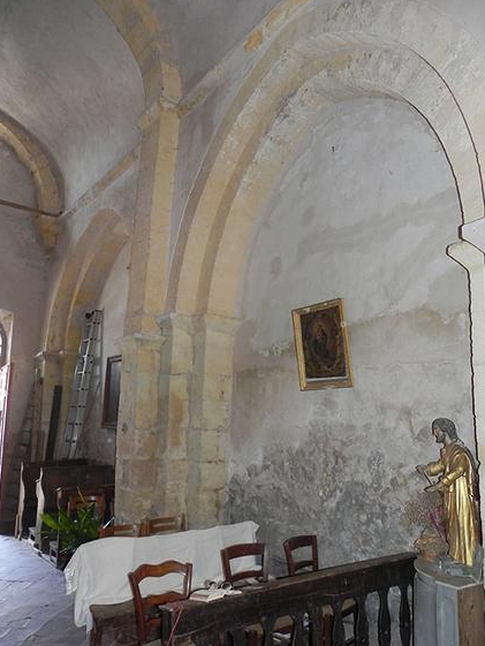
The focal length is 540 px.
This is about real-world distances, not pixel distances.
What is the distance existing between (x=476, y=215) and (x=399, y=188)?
124 cm

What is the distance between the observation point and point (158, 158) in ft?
20.9

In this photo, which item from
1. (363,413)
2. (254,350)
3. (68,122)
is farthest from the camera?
(68,122)

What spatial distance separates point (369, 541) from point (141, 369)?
299 centimetres

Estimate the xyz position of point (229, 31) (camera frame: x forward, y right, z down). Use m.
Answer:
(5.75, -0.13, -3.06)

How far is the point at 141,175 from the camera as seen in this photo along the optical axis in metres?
6.65

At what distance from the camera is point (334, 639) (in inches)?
118

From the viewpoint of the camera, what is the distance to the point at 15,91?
9.30m

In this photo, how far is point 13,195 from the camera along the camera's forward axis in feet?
34.5

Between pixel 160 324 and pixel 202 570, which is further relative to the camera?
pixel 160 324

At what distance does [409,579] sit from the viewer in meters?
3.35

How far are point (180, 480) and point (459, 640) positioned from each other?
11.2ft

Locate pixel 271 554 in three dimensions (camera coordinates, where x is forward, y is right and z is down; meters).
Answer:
(5.09, 0.27, 2.19)

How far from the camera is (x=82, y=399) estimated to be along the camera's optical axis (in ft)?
30.1

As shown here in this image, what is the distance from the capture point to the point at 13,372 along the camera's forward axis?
1010cm

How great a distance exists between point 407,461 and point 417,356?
29.9 inches

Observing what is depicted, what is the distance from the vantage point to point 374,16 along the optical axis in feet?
12.8

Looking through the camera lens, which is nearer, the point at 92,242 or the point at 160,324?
the point at 160,324

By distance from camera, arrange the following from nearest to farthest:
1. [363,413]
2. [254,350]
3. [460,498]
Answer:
[460,498], [363,413], [254,350]

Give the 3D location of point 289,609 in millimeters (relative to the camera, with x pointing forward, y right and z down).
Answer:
(2871, 252, 1531)

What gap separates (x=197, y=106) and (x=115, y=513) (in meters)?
4.66

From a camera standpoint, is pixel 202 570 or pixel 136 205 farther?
pixel 136 205

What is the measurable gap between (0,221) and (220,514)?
7509 mm
